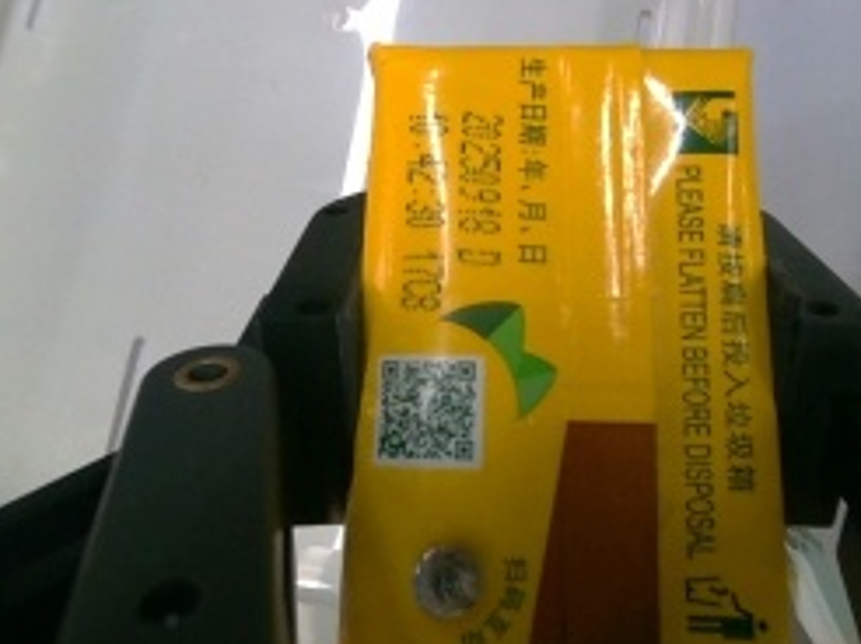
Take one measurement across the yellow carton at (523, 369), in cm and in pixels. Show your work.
Actual size ≈ 4.3 cm
Endpoints: (369, 369), (768, 369)
Apparent size = 768 - 369 = 399 px
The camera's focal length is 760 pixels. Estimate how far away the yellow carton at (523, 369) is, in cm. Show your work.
Distance from the camera = focal length * actual size / apparent size = 760 * 4.3 / 399 = 8.2 cm
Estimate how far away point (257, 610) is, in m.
0.05
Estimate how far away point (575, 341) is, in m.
0.08
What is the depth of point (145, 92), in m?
0.21
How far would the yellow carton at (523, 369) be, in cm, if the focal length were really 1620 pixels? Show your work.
Distance from the camera = focal length * actual size / apparent size = 1620 * 4.3 / 399 = 17.5 cm
